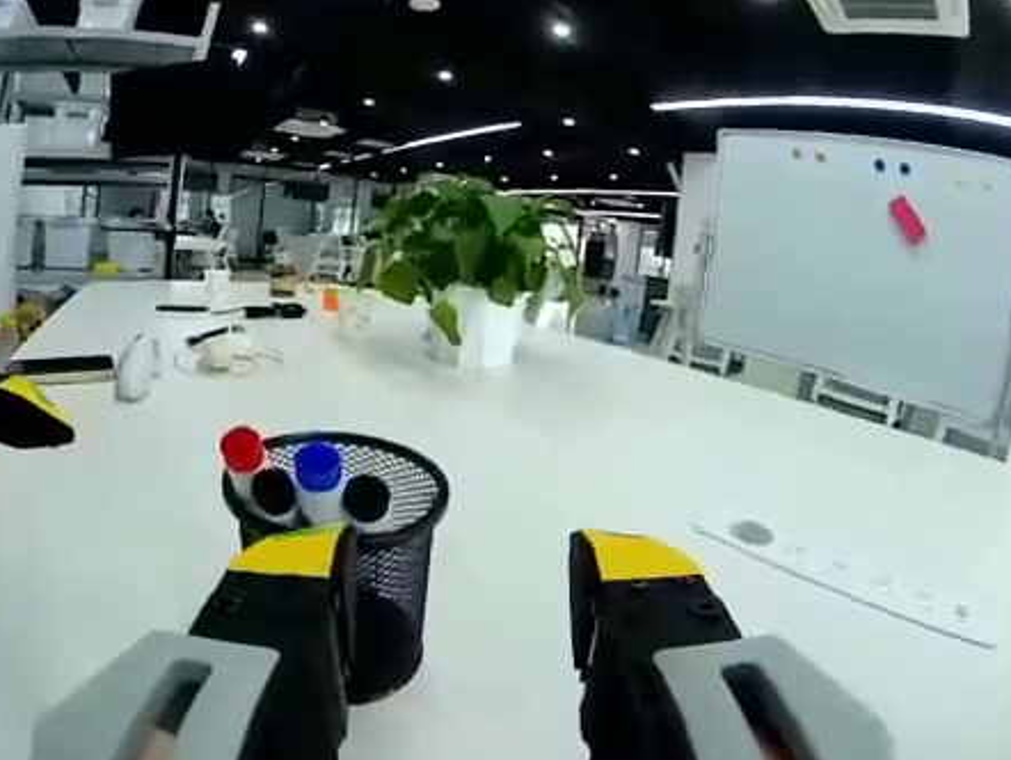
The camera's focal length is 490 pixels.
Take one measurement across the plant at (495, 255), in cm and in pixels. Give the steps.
Real size ≈ 33.0 cm
Edge pixels: (363, 268), (572, 249)
Size in pixels = √((572 - 363)² + (268 - 249)²) = 210 px
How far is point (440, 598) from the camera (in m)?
0.240
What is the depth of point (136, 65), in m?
1.888
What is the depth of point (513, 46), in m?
3.482
